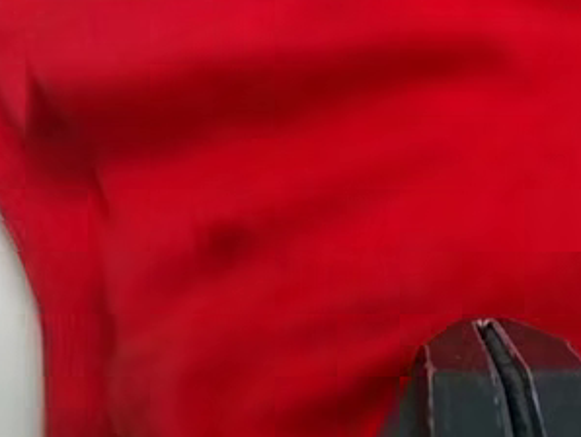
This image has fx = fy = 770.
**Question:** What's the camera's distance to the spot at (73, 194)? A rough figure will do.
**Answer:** 14cm.

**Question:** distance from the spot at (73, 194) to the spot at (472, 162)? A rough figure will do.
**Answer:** 7cm.

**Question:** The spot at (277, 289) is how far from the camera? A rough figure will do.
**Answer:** 11cm.

